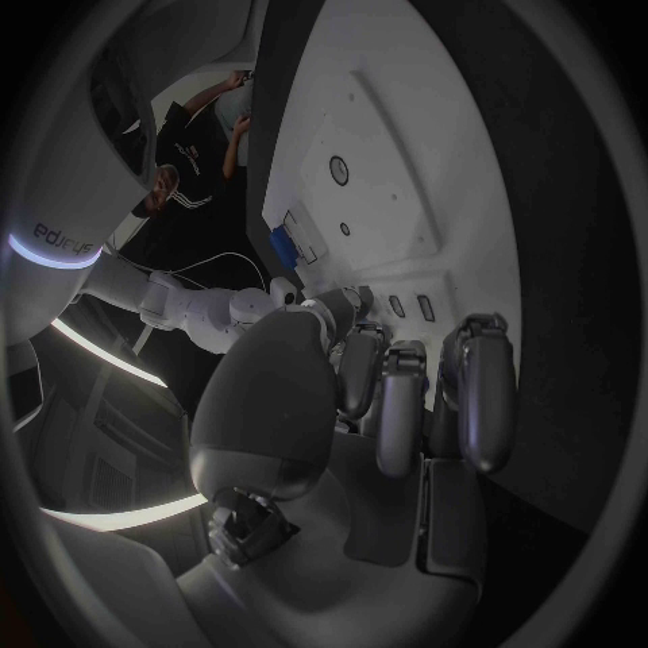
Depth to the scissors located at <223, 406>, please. No scissors visible
How far away does the board located at <405, 149> sit from the point where this was shot? 3.6 inches
